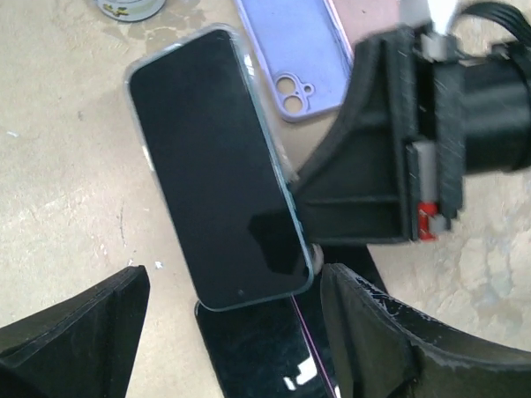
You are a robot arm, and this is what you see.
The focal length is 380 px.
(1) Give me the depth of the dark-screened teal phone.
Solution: 0.205 m
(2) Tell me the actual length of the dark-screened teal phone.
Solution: 0.150 m
